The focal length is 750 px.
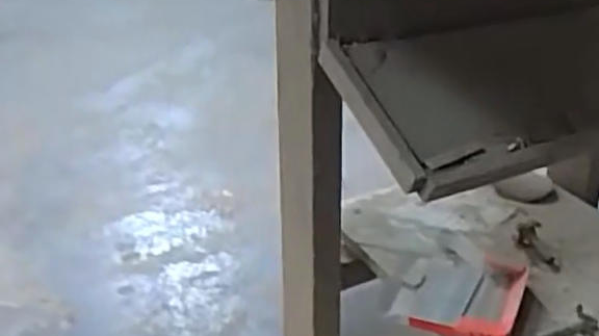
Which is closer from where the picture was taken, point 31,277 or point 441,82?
point 441,82

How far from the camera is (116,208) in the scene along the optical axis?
4.713 ft

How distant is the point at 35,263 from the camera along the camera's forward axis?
4.159ft

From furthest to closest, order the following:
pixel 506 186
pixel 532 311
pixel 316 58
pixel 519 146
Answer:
pixel 506 186 → pixel 532 311 → pixel 316 58 → pixel 519 146

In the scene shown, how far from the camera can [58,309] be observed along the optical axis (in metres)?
1.162

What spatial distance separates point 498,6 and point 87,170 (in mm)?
1040

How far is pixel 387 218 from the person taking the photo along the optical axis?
102.0 cm

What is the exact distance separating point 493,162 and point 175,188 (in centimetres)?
93.8

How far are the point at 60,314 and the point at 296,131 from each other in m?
0.506

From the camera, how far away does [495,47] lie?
833 mm

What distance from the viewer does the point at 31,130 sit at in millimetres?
1871

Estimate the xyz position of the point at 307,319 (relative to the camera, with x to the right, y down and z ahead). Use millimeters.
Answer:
(11, 194, 973)

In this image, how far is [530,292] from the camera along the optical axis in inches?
33.68

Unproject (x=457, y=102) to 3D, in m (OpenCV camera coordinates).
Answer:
(0.173, -0.072, 0.807)

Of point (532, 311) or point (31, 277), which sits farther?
point (31, 277)

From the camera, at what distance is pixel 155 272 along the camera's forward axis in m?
1.245

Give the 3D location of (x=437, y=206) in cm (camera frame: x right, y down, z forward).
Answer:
(19.0, 5.3, 102.6)

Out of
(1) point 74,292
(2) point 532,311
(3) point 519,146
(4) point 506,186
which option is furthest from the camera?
(1) point 74,292

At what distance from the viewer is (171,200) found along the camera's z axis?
147.6 cm

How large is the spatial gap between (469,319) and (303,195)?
0.253m

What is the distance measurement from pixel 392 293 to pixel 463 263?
112mm

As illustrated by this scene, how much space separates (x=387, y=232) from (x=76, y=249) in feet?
1.865

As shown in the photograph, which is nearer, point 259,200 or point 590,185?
point 590,185
